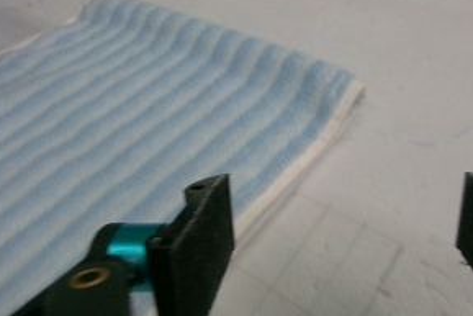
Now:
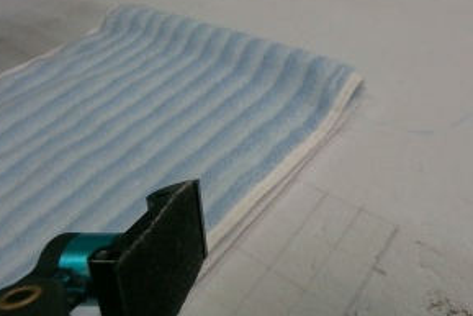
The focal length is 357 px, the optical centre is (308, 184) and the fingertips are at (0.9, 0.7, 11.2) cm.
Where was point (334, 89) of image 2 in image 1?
[334, 97]
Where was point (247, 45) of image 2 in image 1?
[241, 44]
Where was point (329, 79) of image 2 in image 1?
[329, 86]
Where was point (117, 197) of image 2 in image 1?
[104, 210]
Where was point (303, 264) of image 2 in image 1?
[306, 285]
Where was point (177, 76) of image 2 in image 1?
[166, 75]
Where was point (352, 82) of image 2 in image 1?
[353, 90]
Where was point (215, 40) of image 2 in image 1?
[206, 37]
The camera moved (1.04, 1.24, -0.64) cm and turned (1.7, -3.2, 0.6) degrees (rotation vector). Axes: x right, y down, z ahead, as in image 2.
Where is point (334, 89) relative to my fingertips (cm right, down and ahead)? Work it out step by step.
Match in image 1: (334, 97)
Lens distortion: small
With the camera's turn undone = (334, 97) rotated by (-1.7, 3.2, -0.6) degrees = (353, 107)
Parallax in x = 353 - 334 = 19 px
Pixels from centre = 353 - 308 = 45 px
Depth = (focal length × move right - pixels from centre × move ahead) / parallax = (357 × 1.04 - 45 × (-0.64)) / 19 = (371.28 - (-28.8)) / 19 = 400.08 / 19 = 21.1 cm
Right of the camera = (x - centre x) × depth / focal length = (334 - 308) × 21.1 / 357 = 1.5 cm
Down from the camera = (y - centre y) × depth / focal length = (89 - 184) × 21.1 / 357 = -5.6 cm
From the fingertips = (right, down, depth) - fingertips = (1.5, -5.6, 21.1) - (0.9, 0.7, 11.2) = (0.6, -6.3, 9.9) cm
Would the fingertips close on that exact spot? no
